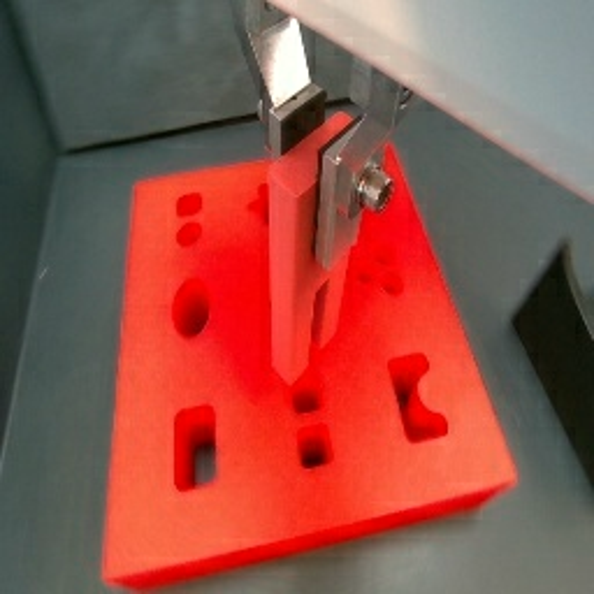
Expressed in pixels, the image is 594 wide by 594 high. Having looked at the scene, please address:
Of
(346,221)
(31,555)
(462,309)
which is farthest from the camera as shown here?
(462,309)

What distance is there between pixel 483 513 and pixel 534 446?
0.190ft

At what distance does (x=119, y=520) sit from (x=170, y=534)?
0.030 meters

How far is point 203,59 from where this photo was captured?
40.5 cm

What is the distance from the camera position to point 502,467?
0.676 feet

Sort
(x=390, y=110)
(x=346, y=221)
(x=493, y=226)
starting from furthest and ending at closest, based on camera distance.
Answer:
(x=493, y=226) > (x=346, y=221) > (x=390, y=110)

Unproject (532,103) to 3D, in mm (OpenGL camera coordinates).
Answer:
(40, 24, -59)

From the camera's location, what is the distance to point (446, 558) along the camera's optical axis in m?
0.231

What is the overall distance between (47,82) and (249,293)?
31.3cm

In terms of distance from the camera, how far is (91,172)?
39.5cm

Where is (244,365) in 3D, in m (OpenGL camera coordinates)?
(-0.029, -0.032, -0.236)

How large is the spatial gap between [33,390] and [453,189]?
0.409m

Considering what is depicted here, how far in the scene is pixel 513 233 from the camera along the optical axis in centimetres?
34.9

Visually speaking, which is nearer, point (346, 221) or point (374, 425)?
point (346, 221)

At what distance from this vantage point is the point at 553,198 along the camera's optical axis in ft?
1.211

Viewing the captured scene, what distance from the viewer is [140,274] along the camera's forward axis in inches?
10.62

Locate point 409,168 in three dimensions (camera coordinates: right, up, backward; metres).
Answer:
(0.129, 0.106, -0.390)

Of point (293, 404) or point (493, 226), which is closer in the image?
point (293, 404)

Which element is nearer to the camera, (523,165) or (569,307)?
(569,307)

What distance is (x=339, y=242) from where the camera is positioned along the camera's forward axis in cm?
13.0

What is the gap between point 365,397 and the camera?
0.226 m

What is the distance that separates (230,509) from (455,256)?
260 millimetres

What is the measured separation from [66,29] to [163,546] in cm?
39.9
